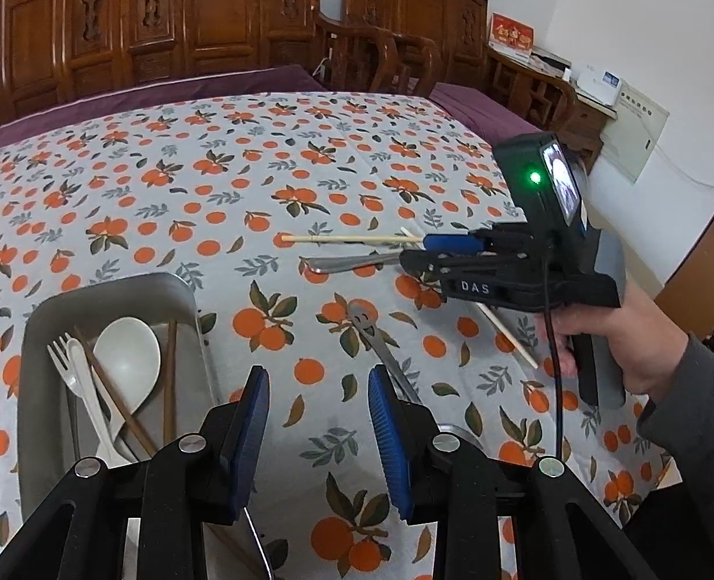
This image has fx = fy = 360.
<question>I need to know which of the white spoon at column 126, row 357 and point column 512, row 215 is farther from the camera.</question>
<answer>Point column 512, row 215 is farther.</answer>
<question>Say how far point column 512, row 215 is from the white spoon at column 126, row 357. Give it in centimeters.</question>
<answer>Straight line: 46.4 centimeters.</answer>
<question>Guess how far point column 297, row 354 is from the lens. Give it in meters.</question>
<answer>The camera is 0.251 meters from point column 297, row 354.</answer>
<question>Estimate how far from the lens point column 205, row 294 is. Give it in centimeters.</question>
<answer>Around 26.9 centimeters.</answer>
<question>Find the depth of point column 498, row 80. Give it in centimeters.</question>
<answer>That's 129.6 centimeters.</answer>
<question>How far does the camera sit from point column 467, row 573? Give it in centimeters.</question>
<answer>4.3 centimeters.</answer>
